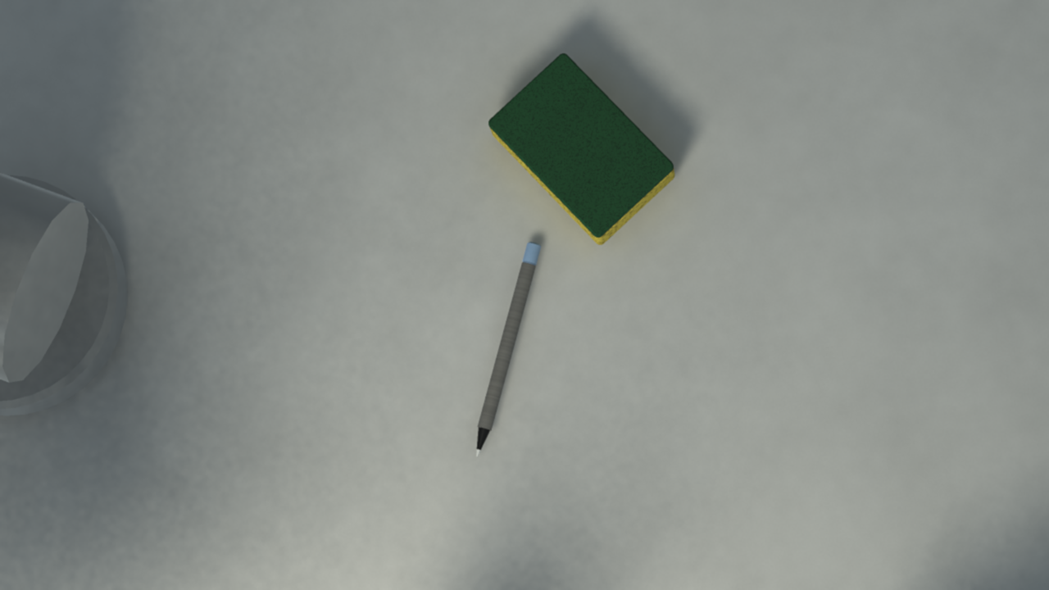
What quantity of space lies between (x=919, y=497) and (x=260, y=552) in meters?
0.38

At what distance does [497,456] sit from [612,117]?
0.675 feet

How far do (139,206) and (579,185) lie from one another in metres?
0.26

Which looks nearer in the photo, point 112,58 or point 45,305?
point 45,305

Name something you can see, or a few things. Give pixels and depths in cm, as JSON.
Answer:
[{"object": "pen", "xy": [507, 342], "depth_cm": 175.0}]

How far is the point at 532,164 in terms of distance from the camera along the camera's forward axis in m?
1.75

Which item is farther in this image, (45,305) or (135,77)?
(135,77)

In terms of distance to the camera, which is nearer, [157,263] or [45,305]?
[45,305]

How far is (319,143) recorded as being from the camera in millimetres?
1788

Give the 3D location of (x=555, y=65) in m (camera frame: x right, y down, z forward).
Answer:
(0.018, -0.133, 1.755)

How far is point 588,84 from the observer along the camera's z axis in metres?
1.75

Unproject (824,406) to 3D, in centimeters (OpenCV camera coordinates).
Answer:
(17.2, 6.3, 173.7)

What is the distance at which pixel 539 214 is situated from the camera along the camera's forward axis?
5.807 feet

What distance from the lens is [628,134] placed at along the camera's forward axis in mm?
1745

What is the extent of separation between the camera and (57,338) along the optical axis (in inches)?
68.67

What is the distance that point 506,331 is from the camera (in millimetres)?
1752

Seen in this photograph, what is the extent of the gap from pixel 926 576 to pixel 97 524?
0.48 m

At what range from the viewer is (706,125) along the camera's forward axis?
5.811 ft
